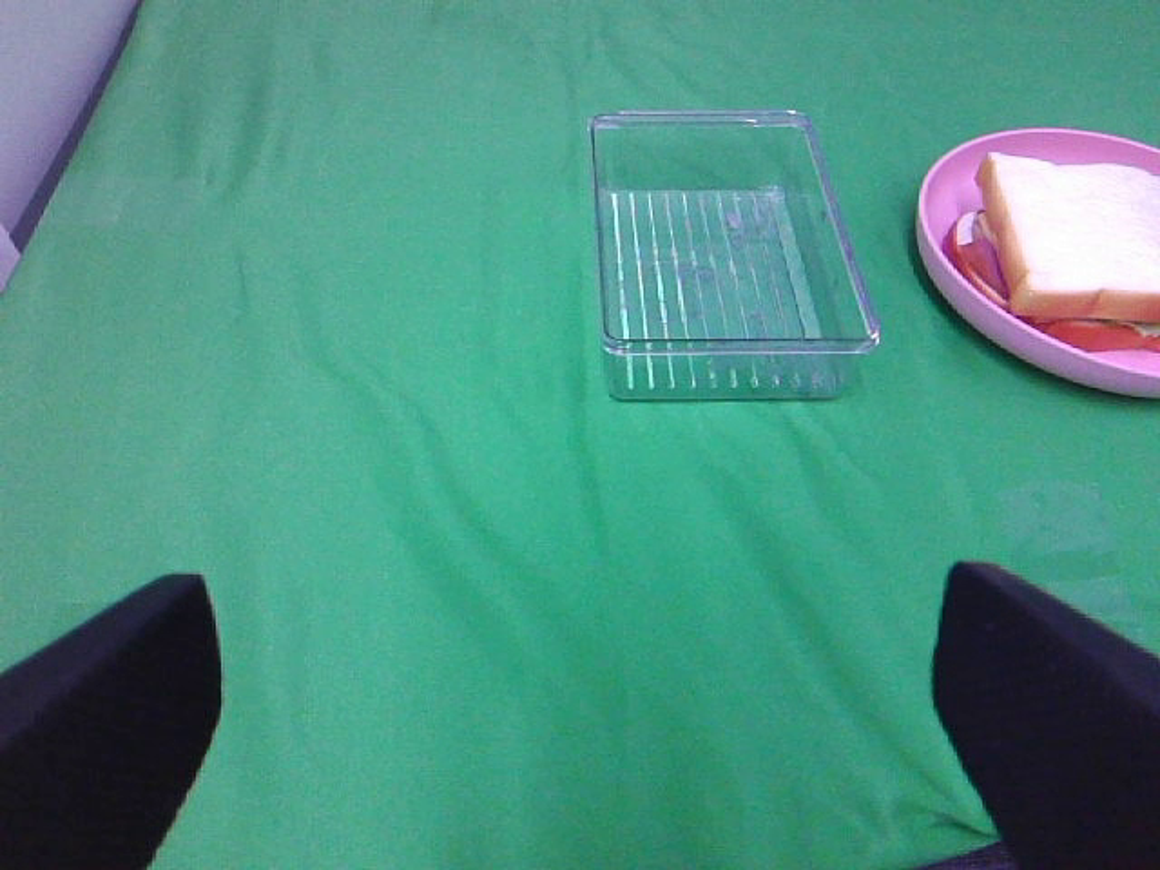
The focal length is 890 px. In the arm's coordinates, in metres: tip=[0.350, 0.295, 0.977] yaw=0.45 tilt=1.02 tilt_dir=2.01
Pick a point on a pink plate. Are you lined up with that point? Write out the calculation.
Pink plate: at (1130, 372)
Where the gripper would land if lowered vertically: below the image
Gap right in the image ~ 0.282 m
Gap up in the image ~ 0.231 m
Image right, in the arm's axes = (cos(yaw), sin(yaw)) = (cos(0.45), sin(0.45)) = (0.900, 0.435)
Image up, in the arm's axes = (-sin(yaw), cos(yaw)) = (-0.435, 0.900)
Move = gap right * image right + gap up * image up = 0.282 * (0.900, 0.435) + 0.231 * (-0.435, 0.900) = (0.153, 0.331) m
Target = tip + move = (0.350, 0.295) + (0.153, 0.331) = (0.503, 0.626) m
Length of the move = sqrt(0.153**2 + 0.331**2) = 0.365 m
Lined up (within 0.02 m)? 0.365 >= 0.02, so no
